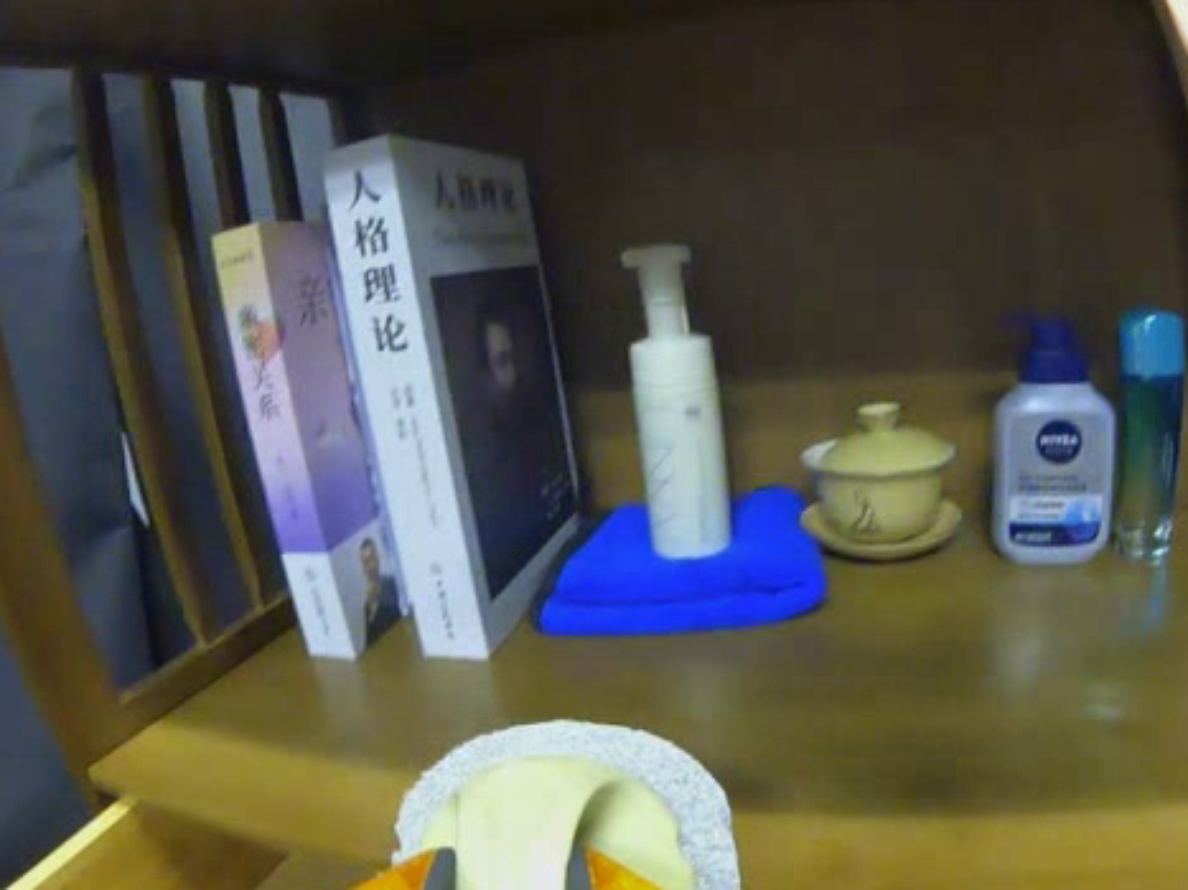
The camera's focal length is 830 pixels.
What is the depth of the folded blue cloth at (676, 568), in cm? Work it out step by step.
True size ≈ 12.9 cm
Opposite edges: (552, 585), (817, 549)
Size in the image = sqrt((817 - 552)^2 + (585 - 549)^2) = 267 px
Distance = focal length * true size / size in the image = 830 * 12.9 / 267 = 40.1 cm
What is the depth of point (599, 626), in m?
0.387
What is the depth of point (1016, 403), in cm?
35.2
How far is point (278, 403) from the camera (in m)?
0.366
